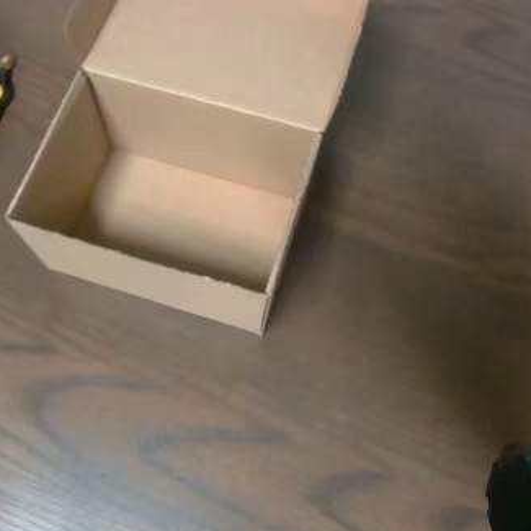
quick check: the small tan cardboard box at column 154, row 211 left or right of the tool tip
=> left
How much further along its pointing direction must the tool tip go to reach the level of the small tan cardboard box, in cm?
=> 38.7
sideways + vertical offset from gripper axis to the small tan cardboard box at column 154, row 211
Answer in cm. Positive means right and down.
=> -6.8, 6.0
